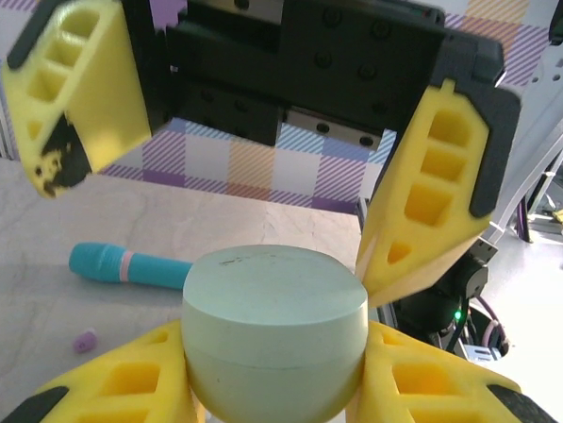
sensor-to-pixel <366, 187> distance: 73.2 centimetres
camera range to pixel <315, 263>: 9.1 centimetres
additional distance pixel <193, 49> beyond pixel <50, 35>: 3.7 centimetres
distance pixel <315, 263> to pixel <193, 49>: 10.5 centimetres
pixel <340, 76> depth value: 13.4 centimetres
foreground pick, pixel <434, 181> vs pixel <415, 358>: pixel <415, 358>
